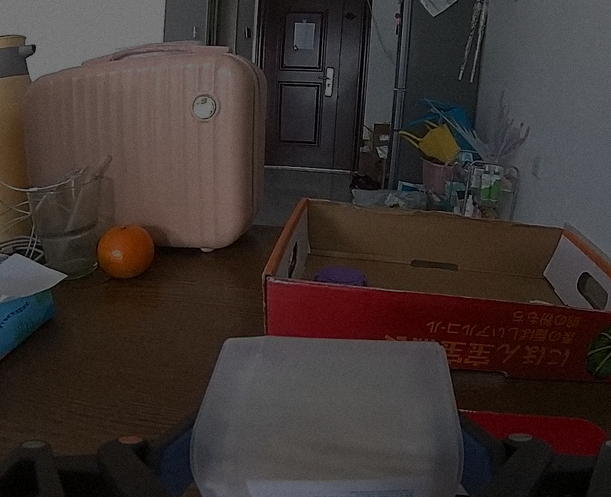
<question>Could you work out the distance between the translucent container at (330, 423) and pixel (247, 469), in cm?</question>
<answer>about 2.7 centimetres</answer>
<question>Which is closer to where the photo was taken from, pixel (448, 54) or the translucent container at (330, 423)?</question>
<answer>the translucent container at (330, 423)</answer>
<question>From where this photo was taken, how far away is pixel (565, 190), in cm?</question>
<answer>about 144.3 centimetres</answer>
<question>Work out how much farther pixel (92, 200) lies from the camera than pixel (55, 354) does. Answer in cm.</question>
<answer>about 14.0 centimetres</answer>
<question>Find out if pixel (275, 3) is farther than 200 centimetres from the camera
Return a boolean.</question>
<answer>true</answer>
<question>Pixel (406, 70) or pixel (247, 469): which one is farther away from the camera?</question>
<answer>pixel (406, 70)</answer>
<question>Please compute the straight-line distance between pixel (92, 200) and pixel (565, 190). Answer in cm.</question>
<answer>about 155.0 centimetres</answer>
